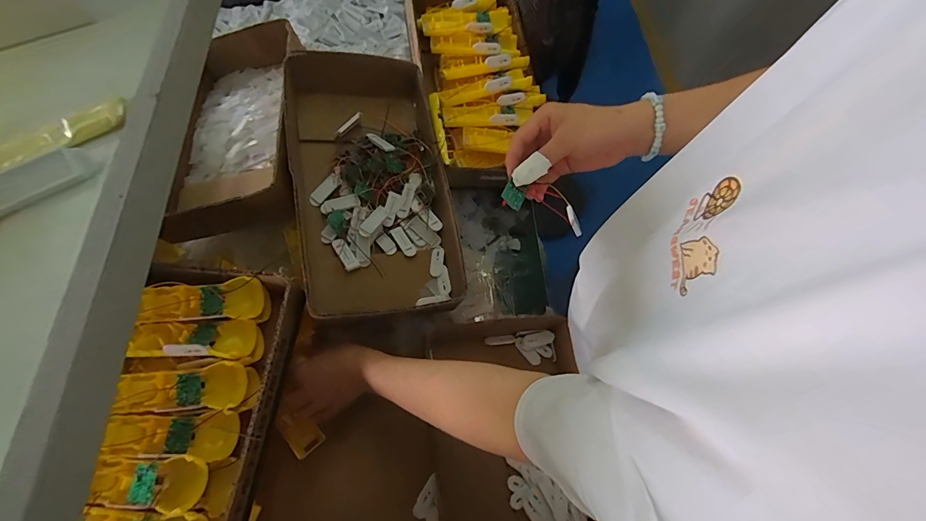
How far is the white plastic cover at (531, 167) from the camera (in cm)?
40.3
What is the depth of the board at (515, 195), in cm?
40.4
